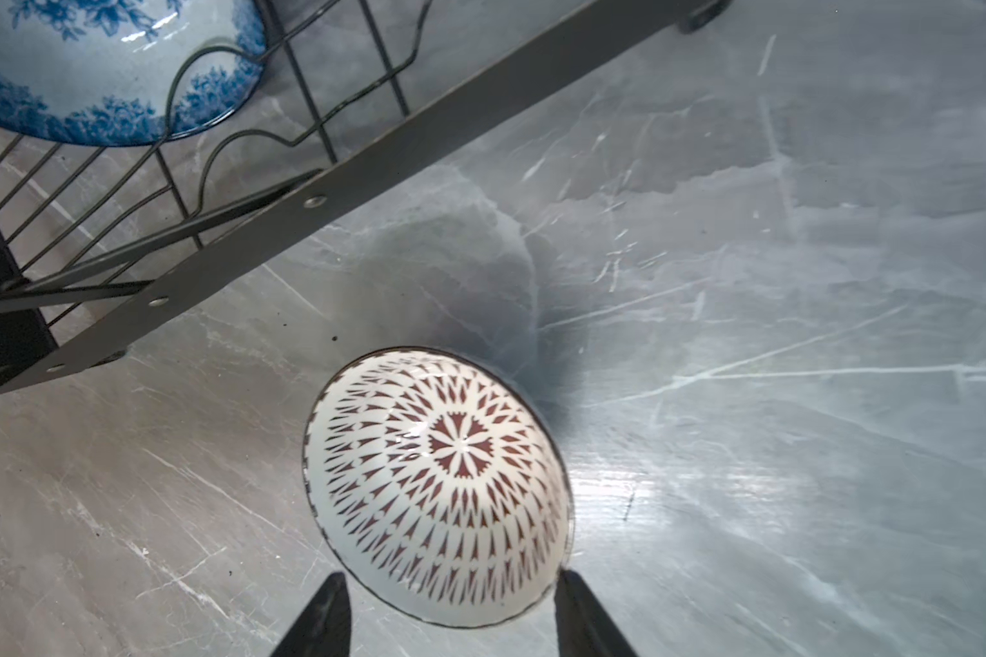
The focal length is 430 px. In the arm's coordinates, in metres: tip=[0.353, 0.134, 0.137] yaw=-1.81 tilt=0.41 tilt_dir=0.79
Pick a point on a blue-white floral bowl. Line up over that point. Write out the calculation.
Blue-white floral bowl: pixel (52, 54)
Where the gripper would land: (538, 391)
Gap right in the picture ~ -0.205 m
Gap up in the picture ~ 0.140 m
Picture right, in the arm's axes = (cos(yaw), sin(yaw)) = (cos(-1.81), sin(-1.81)) = (-0.237, -0.972)
Picture up, in the arm's axes = (-sin(yaw), cos(yaw)) = (0.972, -0.237)
Move = gap right * picture right + gap up * picture up = -0.205 * (-0.237, -0.972) + 0.140 * (0.972, -0.237) = (0.185, 0.166) m
New position = tip + move = (0.353, 0.134) + (0.185, 0.166) = (0.538, 0.300) m
Distance to move = sqrt(0.185**2 + 0.166**2) = 0.249 m
Lined up already (within 0.02 m)? 0.249 >= 0.02, so no
